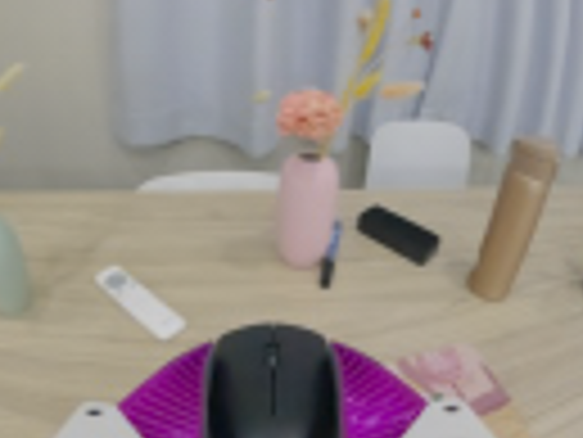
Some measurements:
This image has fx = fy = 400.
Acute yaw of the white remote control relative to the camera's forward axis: 55 degrees
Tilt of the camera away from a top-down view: 58 degrees
